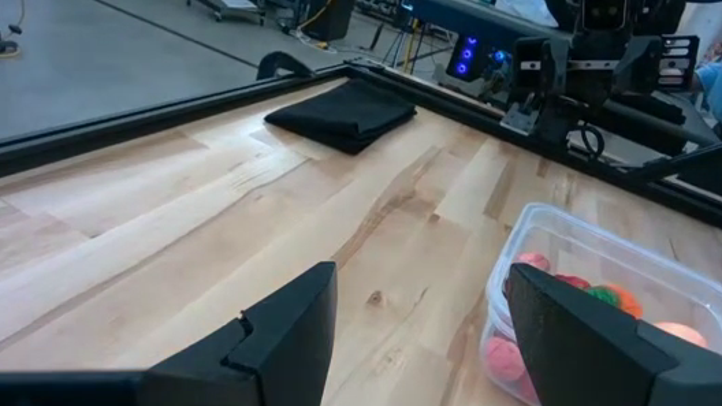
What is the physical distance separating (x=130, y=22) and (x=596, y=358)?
13.297 ft

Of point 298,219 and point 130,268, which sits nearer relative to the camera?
point 130,268

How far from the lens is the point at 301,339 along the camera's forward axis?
7.6cm

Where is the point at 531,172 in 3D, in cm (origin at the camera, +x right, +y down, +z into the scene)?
(24.5, -4.3, 62.3)

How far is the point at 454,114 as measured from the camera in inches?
29.29

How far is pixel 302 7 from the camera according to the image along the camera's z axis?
14.330 ft

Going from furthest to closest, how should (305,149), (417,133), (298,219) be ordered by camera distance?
(417,133)
(305,149)
(298,219)

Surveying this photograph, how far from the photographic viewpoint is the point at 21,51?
259.1cm

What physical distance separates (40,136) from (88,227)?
110 millimetres

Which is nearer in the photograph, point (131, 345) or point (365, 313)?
point (131, 345)

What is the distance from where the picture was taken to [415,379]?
27.5 centimetres

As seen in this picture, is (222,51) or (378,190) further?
(222,51)

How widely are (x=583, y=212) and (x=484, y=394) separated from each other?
37.2 cm

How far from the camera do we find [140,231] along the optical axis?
1.074 feet

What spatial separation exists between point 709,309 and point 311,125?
0.438 meters

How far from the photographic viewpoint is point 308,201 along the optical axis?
0.418m

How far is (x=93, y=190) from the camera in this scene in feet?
1.159

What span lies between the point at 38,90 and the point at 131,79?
0.469m

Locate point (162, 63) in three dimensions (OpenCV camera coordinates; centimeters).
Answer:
(-127.6, -89.8, 290.7)

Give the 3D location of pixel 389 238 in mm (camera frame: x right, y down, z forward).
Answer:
(26, 32, 399)

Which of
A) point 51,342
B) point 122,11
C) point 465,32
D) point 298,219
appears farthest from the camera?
point 122,11

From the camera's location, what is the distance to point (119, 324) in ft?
0.848

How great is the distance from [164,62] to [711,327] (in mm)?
3203
